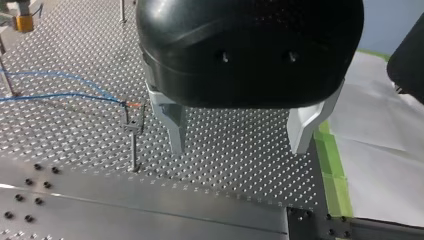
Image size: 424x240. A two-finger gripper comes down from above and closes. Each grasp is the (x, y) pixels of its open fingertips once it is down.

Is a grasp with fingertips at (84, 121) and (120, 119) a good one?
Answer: No

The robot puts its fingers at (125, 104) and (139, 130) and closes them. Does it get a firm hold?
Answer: Yes

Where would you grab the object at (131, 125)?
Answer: [[117, 122], [151, 114]]

